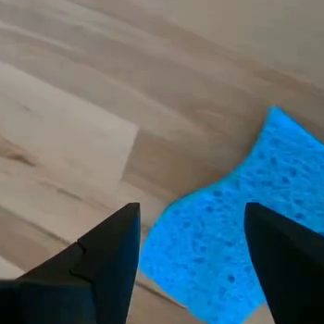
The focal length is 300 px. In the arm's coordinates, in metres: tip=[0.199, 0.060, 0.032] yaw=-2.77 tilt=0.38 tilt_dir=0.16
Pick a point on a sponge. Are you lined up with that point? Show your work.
Sponge: at (302, 185)
Going straight down, the gripper lands at: (220, 178)
Error right in the picture ≈ 0.036 m
Error up in the picture ≈ 0.002 m
Picture right, in the arm's axes = (cos(yaw), sin(yaw)) = (cos(-2.77), sin(-2.77)) = (-0.932, -0.363)
Picture up, in the arm's axes = (-sin(yaw), cos(yaw)) = (0.363, -0.932)
Move = error right × picture right + error up × picture up = 0.036 × (-0.932, -0.363) + 0.002 × (0.363, -0.932) = (-0.033, -0.015) m
Target = tip + move = (0.199, 0.060) + (-0.033, -0.015) = (0.166, 0.045) m
Length of the move = √((-0.033)² + (-0.015)²) = 0.036 m
Lined up (within 0.02 m)? 0.036 ≥ 0.02, so no
